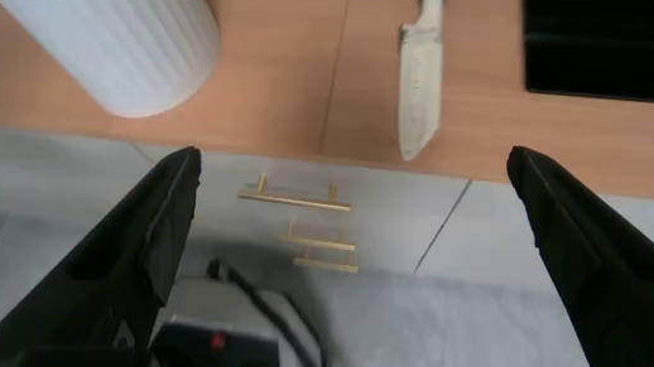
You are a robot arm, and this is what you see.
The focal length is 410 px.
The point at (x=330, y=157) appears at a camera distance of 41.1 cm.
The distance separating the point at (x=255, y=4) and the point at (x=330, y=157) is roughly 22.0 cm.
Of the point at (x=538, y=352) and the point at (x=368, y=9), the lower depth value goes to the point at (x=368, y=9).
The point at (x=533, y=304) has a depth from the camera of 107.1 cm.
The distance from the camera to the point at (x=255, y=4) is 48.5 cm.
